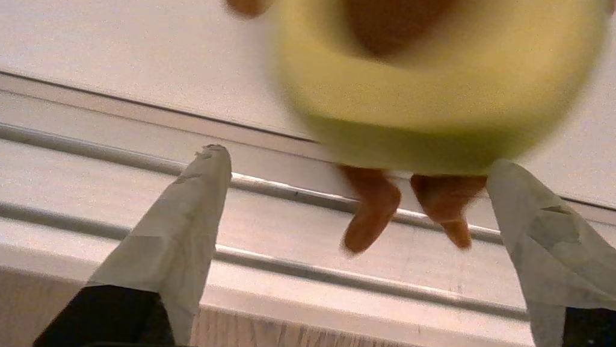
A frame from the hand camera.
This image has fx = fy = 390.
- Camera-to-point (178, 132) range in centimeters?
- Approx. 21.1 centimetres.
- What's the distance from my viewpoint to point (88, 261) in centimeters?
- Approx. 21.3 centimetres.
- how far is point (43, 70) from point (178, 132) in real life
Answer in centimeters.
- Approx. 7.3 centimetres.
